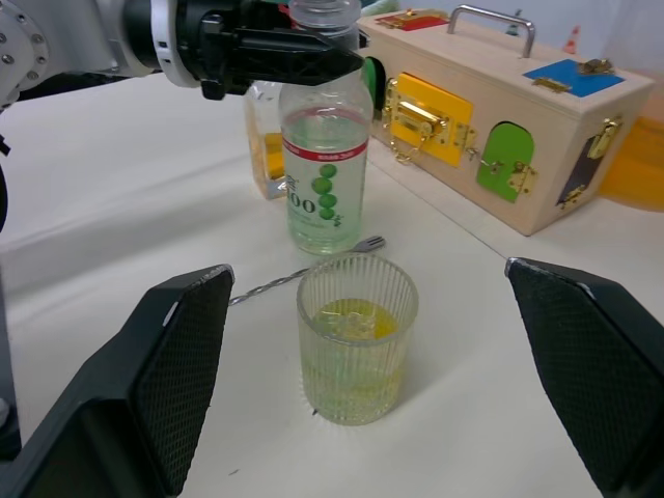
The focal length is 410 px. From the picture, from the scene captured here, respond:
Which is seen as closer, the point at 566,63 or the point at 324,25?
the point at 324,25

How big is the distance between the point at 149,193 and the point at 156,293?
0.402 m

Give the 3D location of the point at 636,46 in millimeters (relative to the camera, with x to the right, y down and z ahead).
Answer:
(295, -192, 390)

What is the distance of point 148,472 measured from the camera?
0.204ft

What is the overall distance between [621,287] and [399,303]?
0.164m

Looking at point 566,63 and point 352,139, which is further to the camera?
point 566,63

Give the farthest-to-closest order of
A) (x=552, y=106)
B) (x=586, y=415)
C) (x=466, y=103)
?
(x=466, y=103) > (x=552, y=106) > (x=586, y=415)

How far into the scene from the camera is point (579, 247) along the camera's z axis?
0.390 meters

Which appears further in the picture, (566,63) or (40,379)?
(566,63)

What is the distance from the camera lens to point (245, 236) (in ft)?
1.286

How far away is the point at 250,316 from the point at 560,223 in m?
0.324

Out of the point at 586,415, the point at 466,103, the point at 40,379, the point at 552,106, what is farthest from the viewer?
the point at 466,103

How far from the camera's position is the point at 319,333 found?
20.6 centimetres

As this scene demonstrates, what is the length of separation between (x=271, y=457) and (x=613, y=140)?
398 millimetres

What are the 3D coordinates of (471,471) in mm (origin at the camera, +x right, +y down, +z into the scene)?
(84, 136, 242)

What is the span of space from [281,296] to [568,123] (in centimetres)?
27.3

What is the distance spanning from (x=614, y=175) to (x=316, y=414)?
15.68 inches

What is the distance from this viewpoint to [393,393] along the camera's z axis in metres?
0.256

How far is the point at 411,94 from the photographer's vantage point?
44.9 centimetres

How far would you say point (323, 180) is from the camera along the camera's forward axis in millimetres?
307

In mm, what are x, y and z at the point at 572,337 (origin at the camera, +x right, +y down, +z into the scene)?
(46, 18, 76)

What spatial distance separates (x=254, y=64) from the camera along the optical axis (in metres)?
0.238

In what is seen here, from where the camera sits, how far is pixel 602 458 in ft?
0.228
